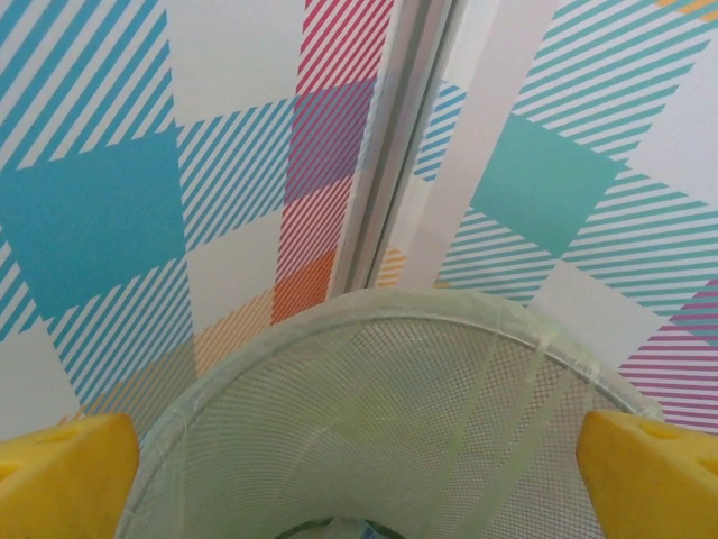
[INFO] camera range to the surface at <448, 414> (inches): 11.3
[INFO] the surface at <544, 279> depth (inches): 14.7
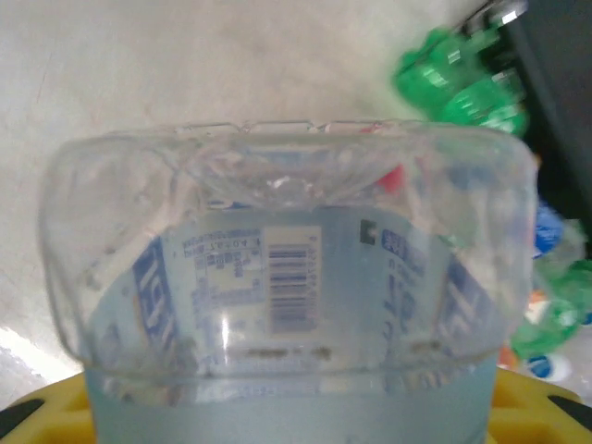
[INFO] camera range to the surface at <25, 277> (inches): 8.1
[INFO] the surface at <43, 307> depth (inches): 8.2
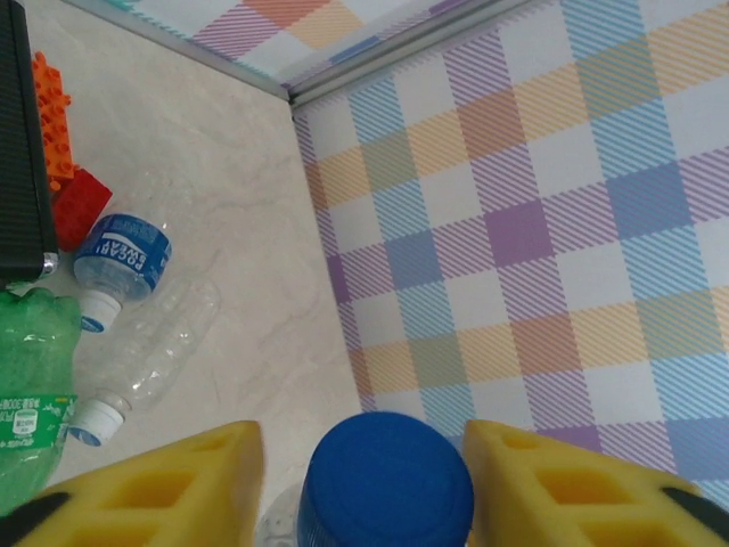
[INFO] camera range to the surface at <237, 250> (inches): 21.7
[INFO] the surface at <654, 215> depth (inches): 24.1
